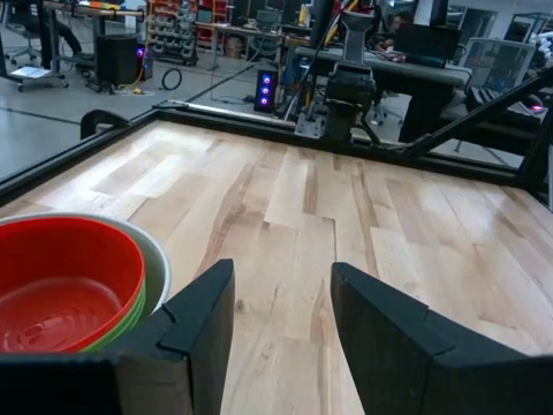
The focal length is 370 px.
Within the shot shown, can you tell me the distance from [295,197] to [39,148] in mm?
2668

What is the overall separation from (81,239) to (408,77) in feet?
3.17

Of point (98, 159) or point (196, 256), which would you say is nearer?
point (196, 256)

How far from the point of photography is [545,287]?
42.8 cm

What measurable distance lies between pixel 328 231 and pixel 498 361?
1.344 ft

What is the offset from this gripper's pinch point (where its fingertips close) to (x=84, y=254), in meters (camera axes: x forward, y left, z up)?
(0.152, 0.142, -0.014)

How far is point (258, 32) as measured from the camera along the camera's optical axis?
13.673ft

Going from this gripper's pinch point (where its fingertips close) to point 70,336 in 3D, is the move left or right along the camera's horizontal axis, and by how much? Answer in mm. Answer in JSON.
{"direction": "left", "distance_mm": 130}

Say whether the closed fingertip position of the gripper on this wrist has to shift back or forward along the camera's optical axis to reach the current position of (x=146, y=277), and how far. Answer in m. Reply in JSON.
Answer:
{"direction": "forward", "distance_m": 0.118}

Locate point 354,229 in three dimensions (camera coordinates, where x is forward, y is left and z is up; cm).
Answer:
(47.0, -9.5, -2.8)

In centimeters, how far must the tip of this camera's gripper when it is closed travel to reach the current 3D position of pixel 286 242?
30.9

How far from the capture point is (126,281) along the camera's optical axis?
246mm

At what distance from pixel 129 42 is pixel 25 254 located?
409.0cm

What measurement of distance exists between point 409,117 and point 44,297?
99.9 cm

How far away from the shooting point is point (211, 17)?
14.457ft

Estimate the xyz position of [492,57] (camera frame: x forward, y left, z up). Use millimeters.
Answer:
(2797, -1550, 1083)

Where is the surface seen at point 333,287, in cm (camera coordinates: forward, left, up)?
(10.5, -1.6, -2.2)

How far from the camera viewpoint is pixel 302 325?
309 millimetres

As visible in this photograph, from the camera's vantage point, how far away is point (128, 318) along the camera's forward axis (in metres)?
0.18

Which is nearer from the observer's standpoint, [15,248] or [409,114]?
[15,248]

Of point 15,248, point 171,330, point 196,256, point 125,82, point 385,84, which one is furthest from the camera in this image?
point 125,82

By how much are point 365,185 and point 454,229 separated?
15.0cm

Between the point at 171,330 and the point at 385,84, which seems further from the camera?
the point at 385,84

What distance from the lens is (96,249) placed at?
0.26 metres

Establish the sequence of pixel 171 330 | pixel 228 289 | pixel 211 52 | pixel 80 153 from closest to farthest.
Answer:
pixel 171 330, pixel 228 289, pixel 80 153, pixel 211 52

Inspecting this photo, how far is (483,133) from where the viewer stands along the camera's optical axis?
0.77 metres

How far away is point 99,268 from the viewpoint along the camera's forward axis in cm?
26.2
